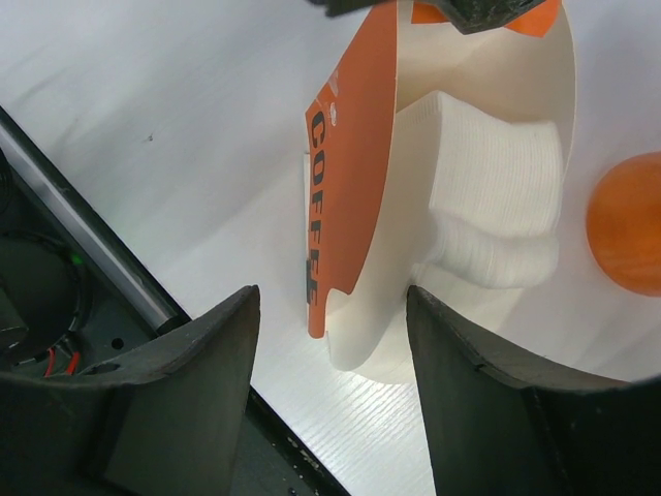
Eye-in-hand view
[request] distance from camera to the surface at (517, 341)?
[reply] 24.8 centimeters.
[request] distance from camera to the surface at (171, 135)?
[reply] 23.0 centimeters.
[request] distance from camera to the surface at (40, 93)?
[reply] 22.3 centimeters.
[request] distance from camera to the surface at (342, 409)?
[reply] 23.7 centimeters.
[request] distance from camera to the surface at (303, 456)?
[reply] 23.5 centimeters.
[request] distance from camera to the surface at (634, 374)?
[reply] 25.5 centimeters.
